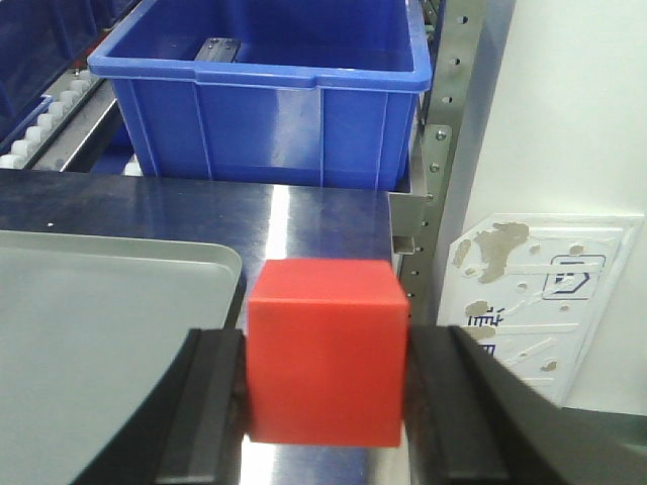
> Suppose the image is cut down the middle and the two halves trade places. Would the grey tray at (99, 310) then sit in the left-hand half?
no
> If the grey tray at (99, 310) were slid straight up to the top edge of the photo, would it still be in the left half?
yes
